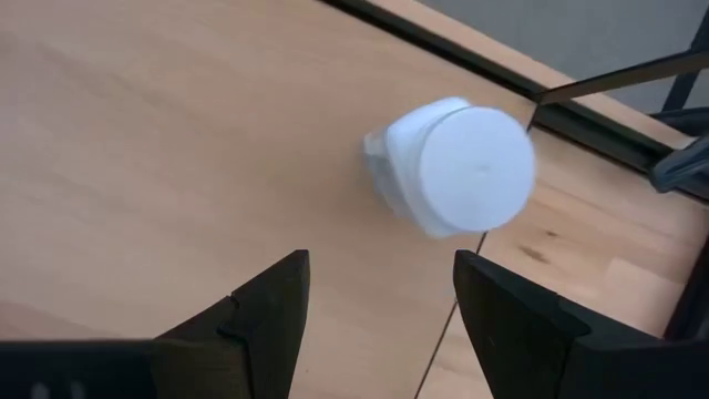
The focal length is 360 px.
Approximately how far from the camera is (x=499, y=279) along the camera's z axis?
0.270 ft

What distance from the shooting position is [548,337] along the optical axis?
64mm

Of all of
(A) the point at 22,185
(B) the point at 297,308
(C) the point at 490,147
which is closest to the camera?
(B) the point at 297,308

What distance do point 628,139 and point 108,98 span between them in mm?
315

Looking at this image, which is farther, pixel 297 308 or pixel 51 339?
pixel 51 339

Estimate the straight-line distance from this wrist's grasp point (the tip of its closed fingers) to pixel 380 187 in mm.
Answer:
86

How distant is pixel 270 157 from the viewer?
0.187m

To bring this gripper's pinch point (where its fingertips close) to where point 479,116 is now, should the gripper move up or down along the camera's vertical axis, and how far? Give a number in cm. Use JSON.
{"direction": "up", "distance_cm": 4.5}

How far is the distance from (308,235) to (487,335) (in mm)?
123

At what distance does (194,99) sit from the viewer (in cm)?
17.9

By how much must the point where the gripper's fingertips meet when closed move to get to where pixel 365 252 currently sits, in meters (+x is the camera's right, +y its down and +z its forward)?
(-0.003, 0.009, 0.090)

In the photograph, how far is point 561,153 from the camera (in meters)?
0.254

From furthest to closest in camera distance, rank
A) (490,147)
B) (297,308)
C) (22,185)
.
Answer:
1. (22,185)
2. (490,147)
3. (297,308)

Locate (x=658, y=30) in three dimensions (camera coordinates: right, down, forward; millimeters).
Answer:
(628, -350, 728)

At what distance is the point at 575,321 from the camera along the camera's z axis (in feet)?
0.207

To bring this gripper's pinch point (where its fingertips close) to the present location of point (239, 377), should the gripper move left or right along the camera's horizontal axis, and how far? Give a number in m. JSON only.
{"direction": "left", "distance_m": 0.028}

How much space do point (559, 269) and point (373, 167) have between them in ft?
0.585

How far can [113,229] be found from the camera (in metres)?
0.182

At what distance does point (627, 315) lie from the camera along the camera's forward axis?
0.278 m

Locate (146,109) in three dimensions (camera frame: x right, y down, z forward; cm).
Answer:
(-10.1, -4.6, 17.7)

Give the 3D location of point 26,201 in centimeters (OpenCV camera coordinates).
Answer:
(-16.0, 0.0, 17.6)

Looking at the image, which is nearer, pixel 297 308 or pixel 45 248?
pixel 297 308

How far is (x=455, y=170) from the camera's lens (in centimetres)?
11.0

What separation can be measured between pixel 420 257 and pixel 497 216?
92 millimetres

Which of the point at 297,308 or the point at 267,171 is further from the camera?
the point at 267,171

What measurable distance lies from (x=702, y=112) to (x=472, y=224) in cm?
26.7

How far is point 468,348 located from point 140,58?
27.4 cm
